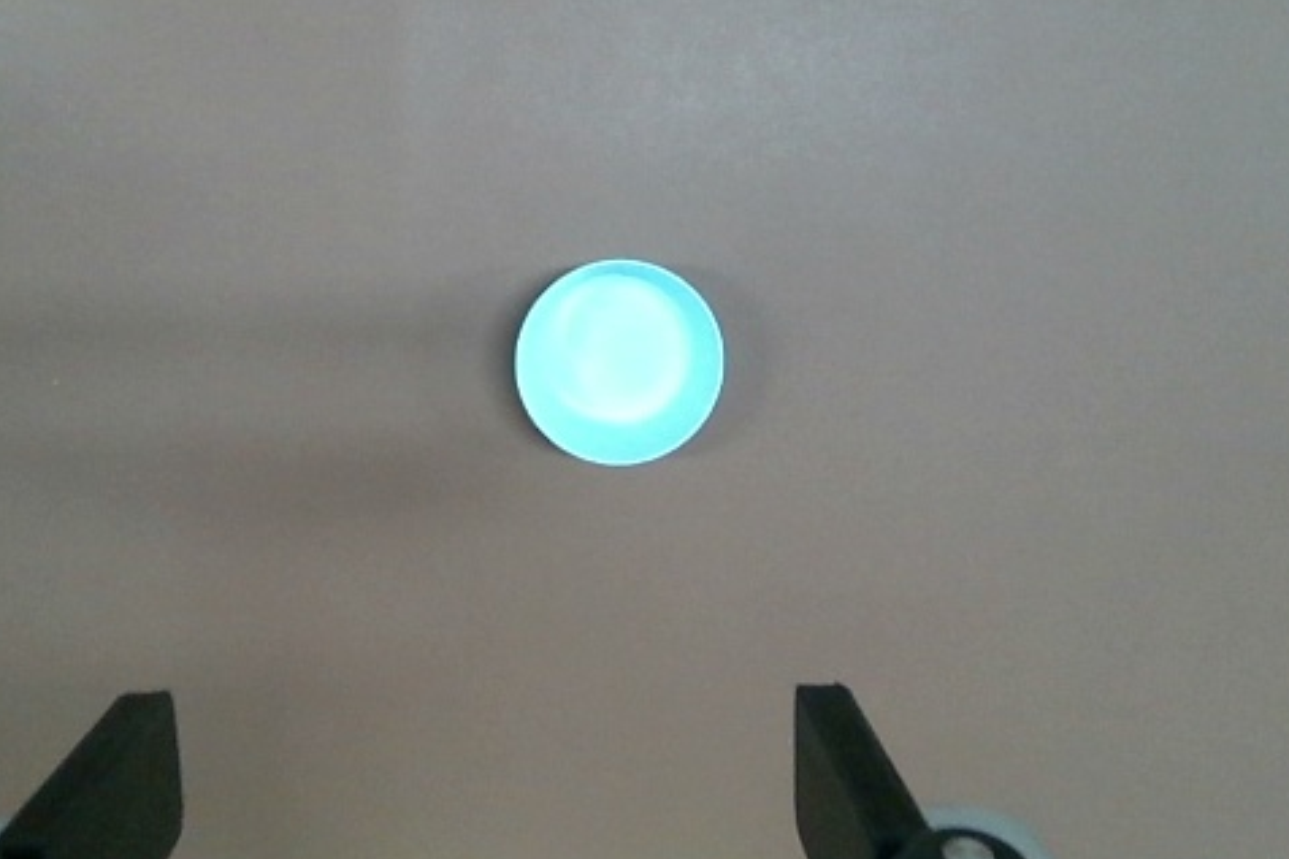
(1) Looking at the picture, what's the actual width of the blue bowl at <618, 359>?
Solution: 120 millimetres
